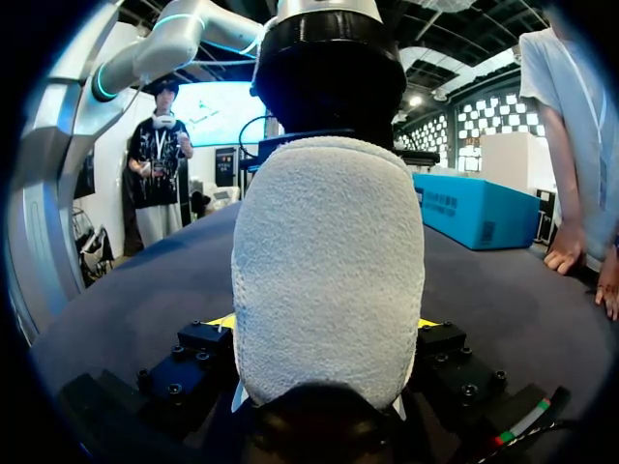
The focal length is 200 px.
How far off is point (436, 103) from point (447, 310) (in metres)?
7.271

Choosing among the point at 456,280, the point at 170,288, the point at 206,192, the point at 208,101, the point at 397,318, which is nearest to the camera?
the point at 397,318

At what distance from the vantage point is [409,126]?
615.0 cm

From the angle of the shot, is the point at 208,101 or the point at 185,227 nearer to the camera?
the point at 185,227

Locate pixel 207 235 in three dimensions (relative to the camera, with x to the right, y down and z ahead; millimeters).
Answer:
(-238, -5, 371)

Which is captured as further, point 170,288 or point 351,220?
point 170,288

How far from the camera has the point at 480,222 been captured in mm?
311

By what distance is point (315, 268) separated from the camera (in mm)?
54

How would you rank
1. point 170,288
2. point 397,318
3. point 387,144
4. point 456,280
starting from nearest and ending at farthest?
point 397,318 < point 387,144 < point 170,288 < point 456,280

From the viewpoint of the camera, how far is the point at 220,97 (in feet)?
4.446

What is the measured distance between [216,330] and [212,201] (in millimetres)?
4082

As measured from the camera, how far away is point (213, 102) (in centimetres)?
135.3

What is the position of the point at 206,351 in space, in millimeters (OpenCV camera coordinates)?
(-45, 44, 61)

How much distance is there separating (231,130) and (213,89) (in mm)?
503

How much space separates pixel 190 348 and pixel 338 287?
0.066 meters

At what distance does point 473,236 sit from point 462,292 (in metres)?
0.201

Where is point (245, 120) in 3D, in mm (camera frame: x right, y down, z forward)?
(-700, -1057, 1517)

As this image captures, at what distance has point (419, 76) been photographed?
3919mm

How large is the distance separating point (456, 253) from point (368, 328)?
1.135 feet

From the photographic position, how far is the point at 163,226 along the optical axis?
1.025m

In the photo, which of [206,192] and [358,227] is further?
[206,192]

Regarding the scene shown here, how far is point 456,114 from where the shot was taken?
4.549m

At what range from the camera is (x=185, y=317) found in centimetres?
14.3
